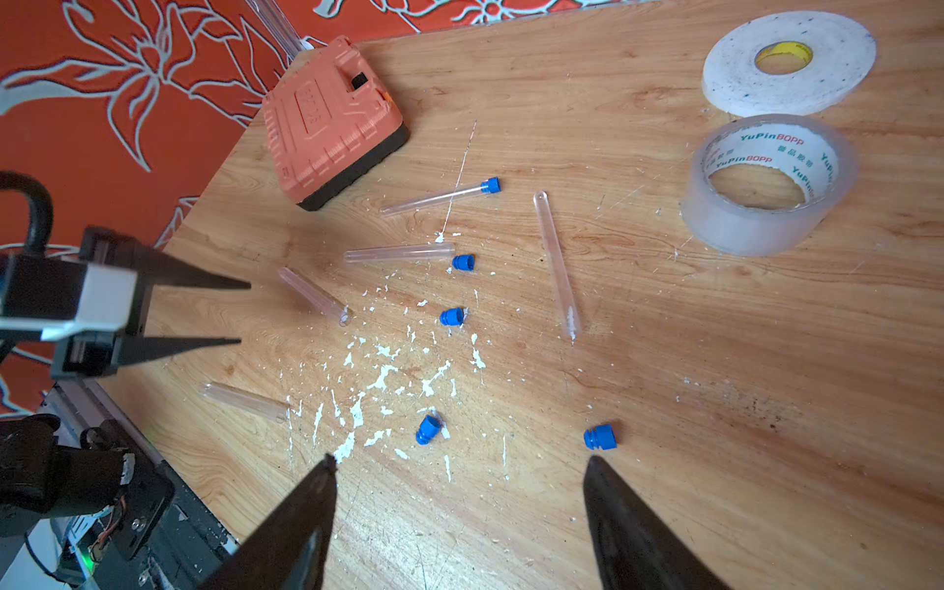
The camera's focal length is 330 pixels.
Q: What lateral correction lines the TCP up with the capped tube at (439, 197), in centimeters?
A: Left: 3 centimeters.
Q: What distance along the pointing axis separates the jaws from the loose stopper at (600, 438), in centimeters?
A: Approx. 11 centimeters.
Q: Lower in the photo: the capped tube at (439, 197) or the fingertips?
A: The fingertips.
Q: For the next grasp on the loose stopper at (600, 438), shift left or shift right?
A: Right.
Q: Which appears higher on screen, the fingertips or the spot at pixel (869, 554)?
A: The fingertips.
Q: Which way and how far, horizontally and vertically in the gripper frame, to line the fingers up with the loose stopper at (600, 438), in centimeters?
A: Right: 10 centimeters, down: 11 centimeters.
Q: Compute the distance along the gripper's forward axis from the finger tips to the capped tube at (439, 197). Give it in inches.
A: Approx. 14 inches.
